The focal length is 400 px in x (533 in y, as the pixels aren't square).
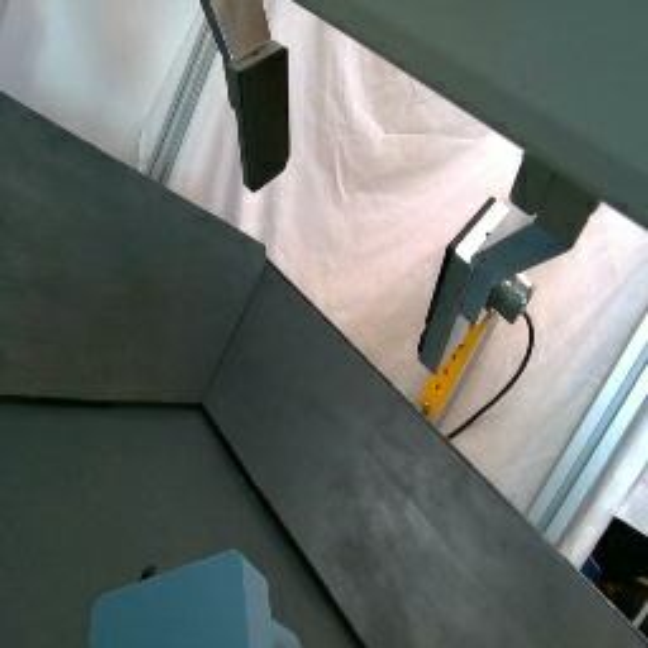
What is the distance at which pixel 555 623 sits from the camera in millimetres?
381

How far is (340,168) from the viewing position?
0.757 metres

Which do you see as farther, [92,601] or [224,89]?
[224,89]

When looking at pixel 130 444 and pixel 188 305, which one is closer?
pixel 130 444

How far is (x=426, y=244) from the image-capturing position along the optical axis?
0.628 metres

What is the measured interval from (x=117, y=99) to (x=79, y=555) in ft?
2.884

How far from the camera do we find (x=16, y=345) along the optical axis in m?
0.341

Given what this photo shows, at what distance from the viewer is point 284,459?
470 mm

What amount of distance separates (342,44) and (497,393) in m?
0.577

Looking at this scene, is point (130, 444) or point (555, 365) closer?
point (130, 444)

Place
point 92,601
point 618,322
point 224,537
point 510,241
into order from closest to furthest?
point 510,241
point 92,601
point 224,537
point 618,322

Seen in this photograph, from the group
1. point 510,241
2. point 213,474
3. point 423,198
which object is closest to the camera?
point 510,241

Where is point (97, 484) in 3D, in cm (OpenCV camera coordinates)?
(-18.5, 10.0, 33.3)

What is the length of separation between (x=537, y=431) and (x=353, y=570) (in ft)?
0.955

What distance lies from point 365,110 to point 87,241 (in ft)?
1.729

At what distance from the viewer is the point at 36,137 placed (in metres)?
0.374

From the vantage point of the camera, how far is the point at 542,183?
0.287ft

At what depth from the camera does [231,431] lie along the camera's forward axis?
49.0cm

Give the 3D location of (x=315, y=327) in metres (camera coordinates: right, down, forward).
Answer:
(-0.002, 0.001, 0.579)

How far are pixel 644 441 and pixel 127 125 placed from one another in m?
1.081

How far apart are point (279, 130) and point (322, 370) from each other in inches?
15.89

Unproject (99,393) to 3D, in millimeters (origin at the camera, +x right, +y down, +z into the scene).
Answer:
(-220, 51, 400)

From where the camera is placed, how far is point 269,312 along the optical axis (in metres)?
0.595
